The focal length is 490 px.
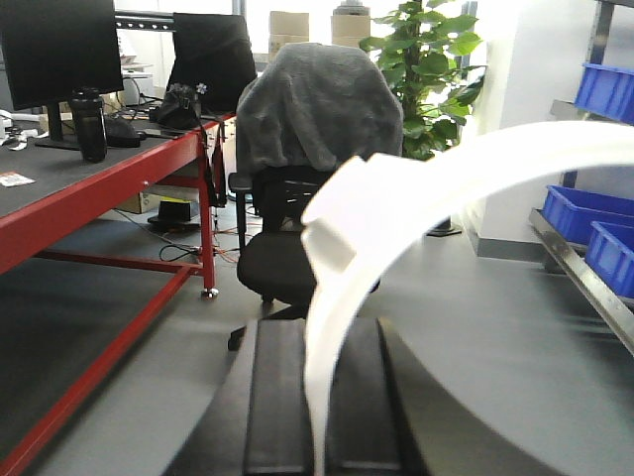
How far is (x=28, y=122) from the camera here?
75.38 inches

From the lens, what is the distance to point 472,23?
8.771 ft

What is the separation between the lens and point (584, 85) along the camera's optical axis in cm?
190.1

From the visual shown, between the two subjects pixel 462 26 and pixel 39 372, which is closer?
pixel 39 372

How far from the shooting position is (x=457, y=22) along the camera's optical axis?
2.711 meters

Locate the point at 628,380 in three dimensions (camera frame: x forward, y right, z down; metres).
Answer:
(1.770, 1.116, 0.562)

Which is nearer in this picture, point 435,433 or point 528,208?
point 435,433

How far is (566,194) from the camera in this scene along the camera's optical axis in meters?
2.238

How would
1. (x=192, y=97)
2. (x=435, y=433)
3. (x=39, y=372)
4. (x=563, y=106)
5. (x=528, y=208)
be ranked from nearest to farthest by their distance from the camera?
(x=435, y=433), (x=39, y=372), (x=192, y=97), (x=563, y=106), (x=528, y=208)

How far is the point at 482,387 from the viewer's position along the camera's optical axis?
1.719 meters

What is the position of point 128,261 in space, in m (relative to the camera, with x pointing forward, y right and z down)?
(2.223, -0.842, 0.173)

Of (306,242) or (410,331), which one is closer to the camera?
(306,242)

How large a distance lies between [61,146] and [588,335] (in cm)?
209.7

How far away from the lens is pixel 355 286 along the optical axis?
0.081 m

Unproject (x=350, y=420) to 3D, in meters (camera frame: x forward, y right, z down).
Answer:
(0.077, 0.005, 0.031)

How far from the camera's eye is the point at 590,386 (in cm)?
173.7

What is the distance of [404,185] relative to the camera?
8.7 cm

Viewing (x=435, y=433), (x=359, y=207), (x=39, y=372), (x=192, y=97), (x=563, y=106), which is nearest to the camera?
(x=435, y=433)

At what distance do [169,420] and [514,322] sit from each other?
141.4 centimetres

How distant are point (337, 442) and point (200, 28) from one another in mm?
2257

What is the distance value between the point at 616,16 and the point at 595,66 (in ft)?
1.756

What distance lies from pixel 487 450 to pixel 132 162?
1.558 meters

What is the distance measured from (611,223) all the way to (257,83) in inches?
58.66
